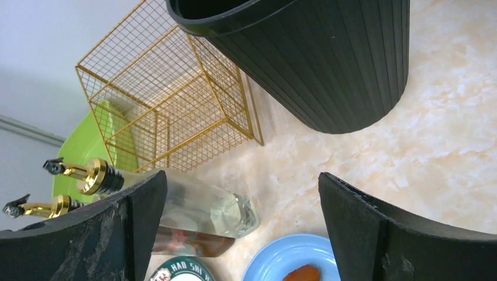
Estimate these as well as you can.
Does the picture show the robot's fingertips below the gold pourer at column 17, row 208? no
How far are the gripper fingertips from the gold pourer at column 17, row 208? 8.2 inches
